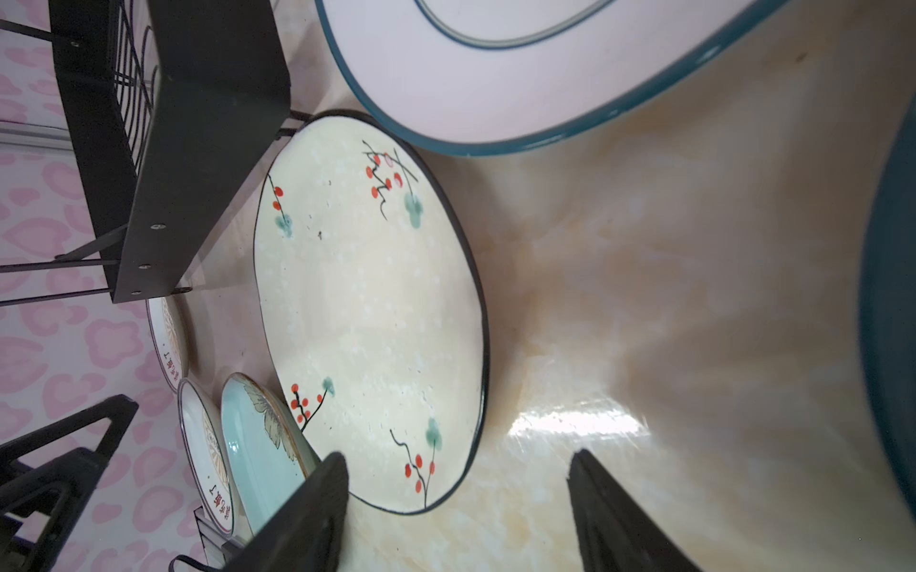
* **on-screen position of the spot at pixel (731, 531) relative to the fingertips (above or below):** below
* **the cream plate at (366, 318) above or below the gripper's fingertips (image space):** above
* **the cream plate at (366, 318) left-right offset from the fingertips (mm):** 53 left
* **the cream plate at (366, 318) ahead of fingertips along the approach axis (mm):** 96
